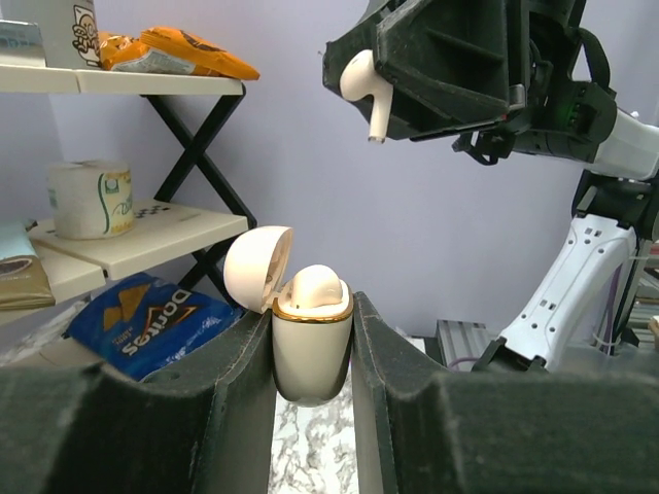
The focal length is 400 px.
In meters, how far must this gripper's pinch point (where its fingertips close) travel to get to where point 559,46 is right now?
0.258

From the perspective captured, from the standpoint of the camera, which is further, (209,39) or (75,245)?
(209,39)

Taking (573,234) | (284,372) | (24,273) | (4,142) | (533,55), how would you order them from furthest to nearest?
(4,142) → (573,234) → (24,273) → (533,55) → (284,372)

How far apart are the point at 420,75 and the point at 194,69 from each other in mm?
450

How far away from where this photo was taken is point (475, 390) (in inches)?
1.30

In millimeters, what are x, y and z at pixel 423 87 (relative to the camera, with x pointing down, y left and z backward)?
(-61, -34, -148)

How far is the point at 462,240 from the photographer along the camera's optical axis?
72.4 cm

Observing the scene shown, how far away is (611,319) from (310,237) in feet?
1.829

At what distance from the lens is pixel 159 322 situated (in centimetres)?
64.2

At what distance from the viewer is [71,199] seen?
1.689 feet

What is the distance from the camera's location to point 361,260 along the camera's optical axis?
2.505 ft

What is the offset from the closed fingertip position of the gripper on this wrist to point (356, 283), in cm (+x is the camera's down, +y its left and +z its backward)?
(4.2, -5.4, -63.3)

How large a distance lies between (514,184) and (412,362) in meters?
0.674

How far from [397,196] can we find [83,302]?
25.96 inches

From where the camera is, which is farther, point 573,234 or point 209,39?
point 209,39

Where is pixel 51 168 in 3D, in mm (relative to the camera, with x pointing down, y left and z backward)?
(-106, 356, -507)

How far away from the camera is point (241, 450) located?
0.083 meters

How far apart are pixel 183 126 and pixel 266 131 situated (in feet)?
0.442

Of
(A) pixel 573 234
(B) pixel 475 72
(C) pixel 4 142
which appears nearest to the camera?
(B) pixel 475 72

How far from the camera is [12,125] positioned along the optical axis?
0.663m

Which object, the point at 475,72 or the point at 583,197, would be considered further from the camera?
the point at 583,197

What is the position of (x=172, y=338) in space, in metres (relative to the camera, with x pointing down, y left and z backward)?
(0.131, 0.242, -0.608)

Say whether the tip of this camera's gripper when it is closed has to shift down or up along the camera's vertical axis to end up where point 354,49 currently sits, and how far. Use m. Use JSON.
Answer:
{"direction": "up", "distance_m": 0.094}

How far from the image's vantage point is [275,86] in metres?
0.668

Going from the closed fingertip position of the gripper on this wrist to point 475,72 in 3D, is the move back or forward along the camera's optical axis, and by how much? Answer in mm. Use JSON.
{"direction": "forward", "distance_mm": 27}

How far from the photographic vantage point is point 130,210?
0.572 meters

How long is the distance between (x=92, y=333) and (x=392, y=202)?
1.806 ft
